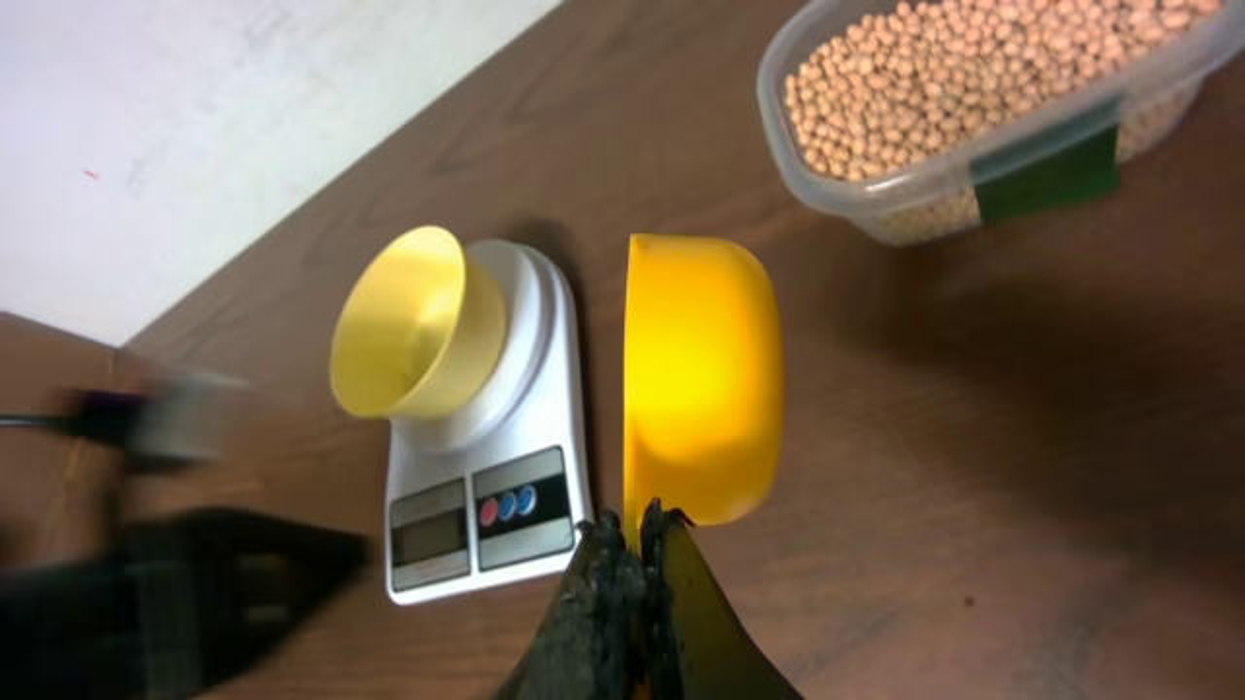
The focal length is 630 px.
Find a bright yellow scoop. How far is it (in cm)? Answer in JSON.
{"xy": [703, 362], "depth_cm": 11.1}
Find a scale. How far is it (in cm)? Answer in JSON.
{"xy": [487, 489], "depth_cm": 36.0}
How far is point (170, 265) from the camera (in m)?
0.804
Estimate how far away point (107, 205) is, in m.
0.711
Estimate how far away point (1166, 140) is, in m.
0.247
